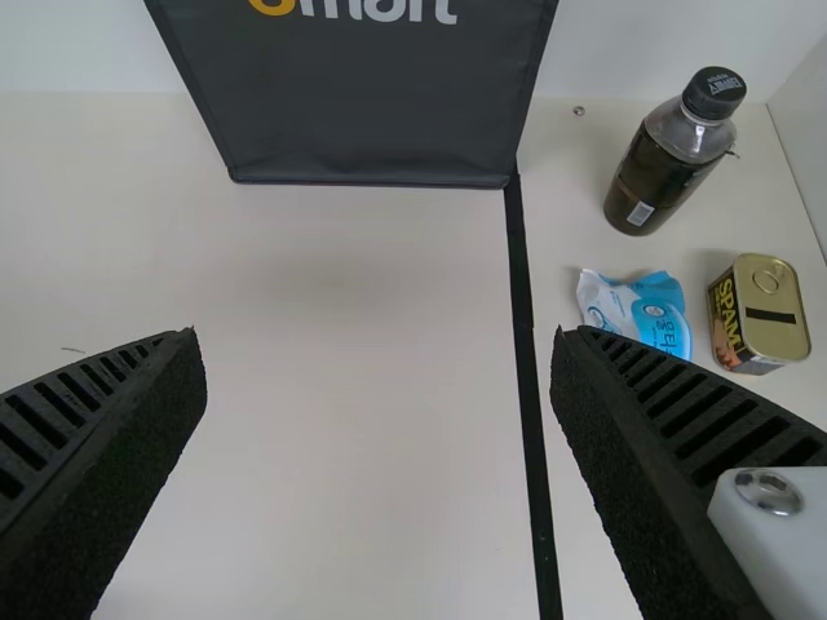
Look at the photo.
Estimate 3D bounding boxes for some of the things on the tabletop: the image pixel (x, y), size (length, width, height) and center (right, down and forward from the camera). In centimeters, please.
dark plastic bottle: [676, 146], [6.6, 4.8, 16.7], [22.1, -12.5, 44.4] cm
spam can: [756, 306], [10.3, 6.2, 4.8], [30.2, 0.7, 45.1] cm

